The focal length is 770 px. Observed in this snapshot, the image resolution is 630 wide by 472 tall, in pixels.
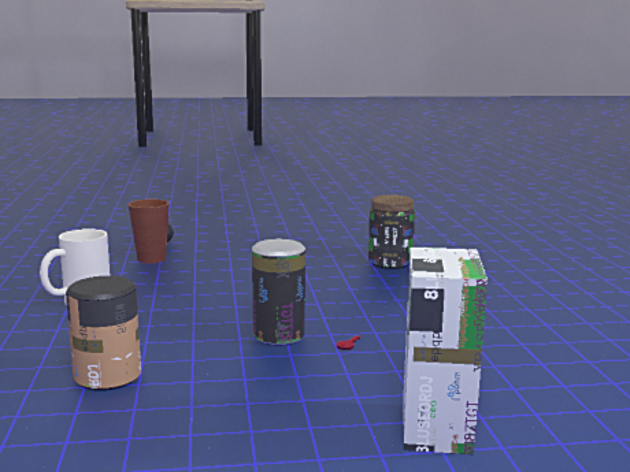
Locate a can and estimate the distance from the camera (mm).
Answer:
(103,331), 805 mm

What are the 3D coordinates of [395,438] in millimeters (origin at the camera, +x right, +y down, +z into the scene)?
(77, 196, 736)

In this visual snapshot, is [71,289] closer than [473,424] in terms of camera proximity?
No

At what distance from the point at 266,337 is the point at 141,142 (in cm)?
169.7

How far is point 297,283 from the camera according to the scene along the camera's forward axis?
3.065 ft

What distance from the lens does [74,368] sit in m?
0.830

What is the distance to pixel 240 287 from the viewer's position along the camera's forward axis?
116.0 centimetres

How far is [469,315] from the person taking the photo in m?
0.673

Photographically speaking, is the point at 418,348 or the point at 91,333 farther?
the point at 91,333

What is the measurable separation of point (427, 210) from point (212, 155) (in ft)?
2.985

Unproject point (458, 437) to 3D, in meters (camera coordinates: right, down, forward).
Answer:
(0.132, 0.186, 0.705)

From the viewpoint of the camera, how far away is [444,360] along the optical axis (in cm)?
68.7

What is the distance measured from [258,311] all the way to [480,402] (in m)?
0.292

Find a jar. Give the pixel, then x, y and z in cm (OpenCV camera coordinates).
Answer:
[391,231], at (12.3, -0.7, 123.7)

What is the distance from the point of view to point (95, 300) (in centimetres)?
79.5

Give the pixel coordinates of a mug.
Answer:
[77, 259]

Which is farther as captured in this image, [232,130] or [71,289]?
[232,130]

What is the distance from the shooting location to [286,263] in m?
0.918

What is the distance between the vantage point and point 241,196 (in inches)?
70.57

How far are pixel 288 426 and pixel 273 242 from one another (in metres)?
0.270

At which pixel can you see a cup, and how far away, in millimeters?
(149, 229), 1254 millimeters
